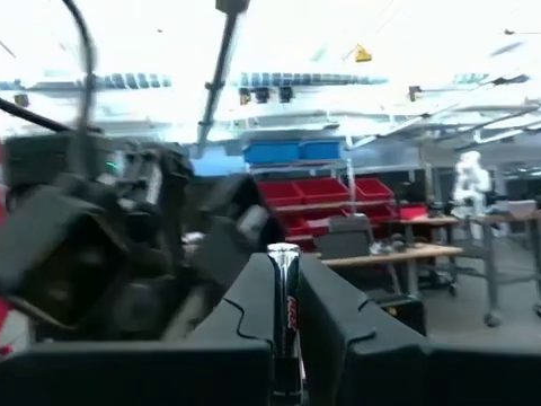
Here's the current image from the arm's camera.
| true distance the spot at pixel <524, 73> to the spot at pixel <285, 89> | 3.34 meters |
| the spot at pixel <230, 159> depth | 5.03 meters |
| the spot at pixel <525, 182> depth (from camera) | 5.60 meters |
| depth to the spot at pixel <524, 73> | 5.25 meters |
| the spot at pixel <340, 50> depth estimate | 4.36 meters |
| the spot at pixel <285, 89> distance to camera | 5.09 meters |
